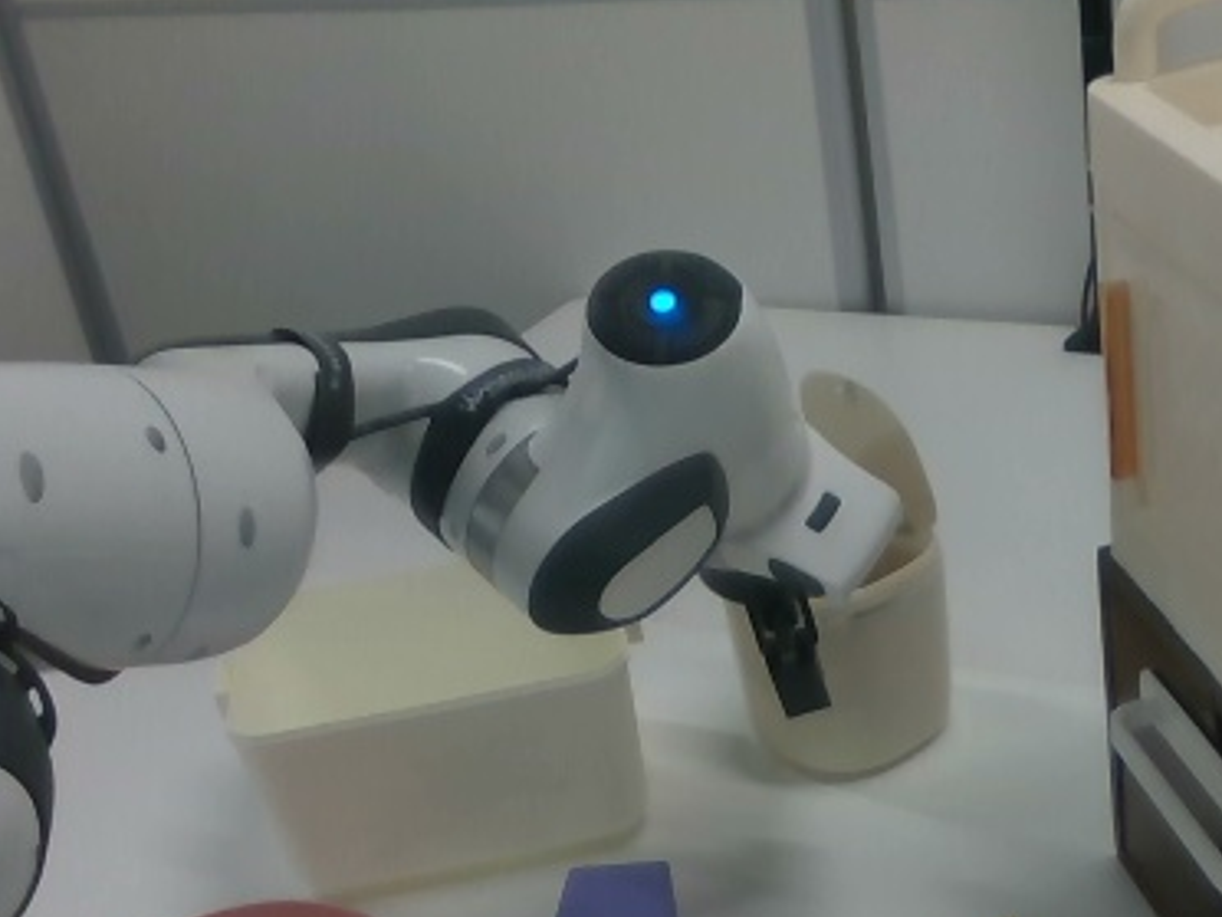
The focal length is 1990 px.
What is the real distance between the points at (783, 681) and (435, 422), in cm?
26.2
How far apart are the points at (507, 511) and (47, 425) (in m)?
0.266
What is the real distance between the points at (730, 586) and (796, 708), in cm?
9.5
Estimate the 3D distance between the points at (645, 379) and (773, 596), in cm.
21.9
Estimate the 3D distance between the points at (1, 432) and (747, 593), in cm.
47.8
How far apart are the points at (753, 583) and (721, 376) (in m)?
0.188
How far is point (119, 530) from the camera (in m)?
0.670
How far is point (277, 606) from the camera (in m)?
0.745
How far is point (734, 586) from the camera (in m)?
1.061
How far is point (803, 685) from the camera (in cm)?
110.0
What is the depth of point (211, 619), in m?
0.717
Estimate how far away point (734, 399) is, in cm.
90.0
